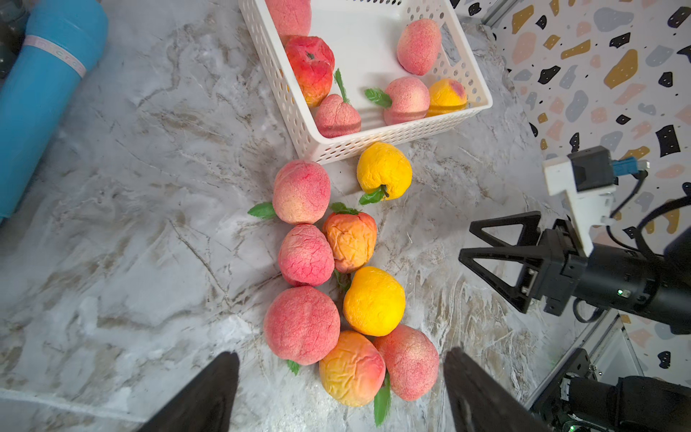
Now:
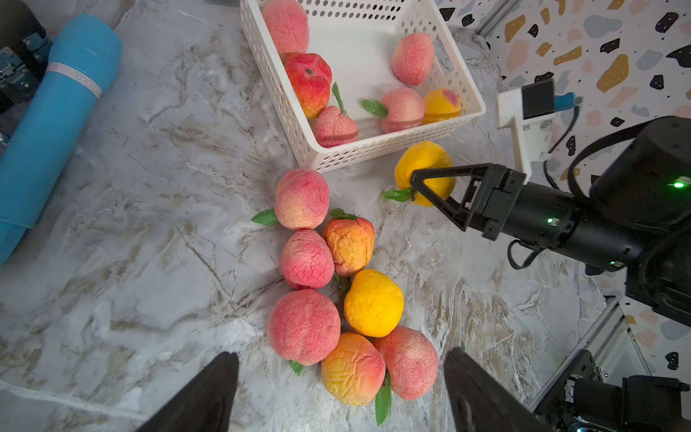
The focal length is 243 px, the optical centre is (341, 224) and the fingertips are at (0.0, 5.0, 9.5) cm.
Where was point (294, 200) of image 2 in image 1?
[294, 193]
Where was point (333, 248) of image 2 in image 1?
[333, 244]
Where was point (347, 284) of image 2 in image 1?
[347, 281]
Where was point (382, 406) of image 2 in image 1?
[380, 406]
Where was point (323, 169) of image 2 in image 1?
[324, 161]
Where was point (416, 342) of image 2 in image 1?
[417, 342]
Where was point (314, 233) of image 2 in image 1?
[314, 228]
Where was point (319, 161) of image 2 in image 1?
[320, 152]
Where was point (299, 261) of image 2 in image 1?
[298, 258]
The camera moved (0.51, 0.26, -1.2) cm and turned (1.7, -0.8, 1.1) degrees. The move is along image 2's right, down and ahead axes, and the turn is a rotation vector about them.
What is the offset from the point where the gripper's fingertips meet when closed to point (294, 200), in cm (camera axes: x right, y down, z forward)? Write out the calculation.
Same point in image 1: (294, 193)
Lens distortion: small
With the camera's turn undone = (294, 193) rotated by (-1.7, 0.8, -1.1) degrees = (297, 201)
Shift in x = 297 − 294 = 3 px, too small to triangulate
Depth by eye ≈ 25.8 cm
Right of the camera = (x − centre x) × depth ÷ focal length = (294 − 341) × 25.8 ÷ 243 = -5.0 cm
Down from the camera = (y − centre y) × depth ÷ focal length = (200 − 224) × 25.8 ÷ 243 = -2.5 cm
Offset = (right, down, depth) − fingertips = (-5.0, -2.5, 25.8) − (0.0, 5.0, 9.5) = (-5.0, -7.5, 16.3) cm
Between the fingers? no
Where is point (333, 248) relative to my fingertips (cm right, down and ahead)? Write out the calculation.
Same point in image 1: (333, 244)
Lens distortion: small
With the camera's turn undone = (333, 244) rotated by (-1.7, 0.8, -1.1) degrees = (337, 251)
Shift in x = 337 − 333 = 4 px, too small to triangulate
Depth by eye ≈ 28.2 cm
Right of the camera ≈ -1.0 cm
Down from the camera ≈ 2.6 cm
Offset = (right, down, depth) − fingertips = (-1.0, 2.6, 28.2) − (0.0, 5.0, 9.5) = (-1.0, -2.4, 18.7) cm
Between the fingers? no
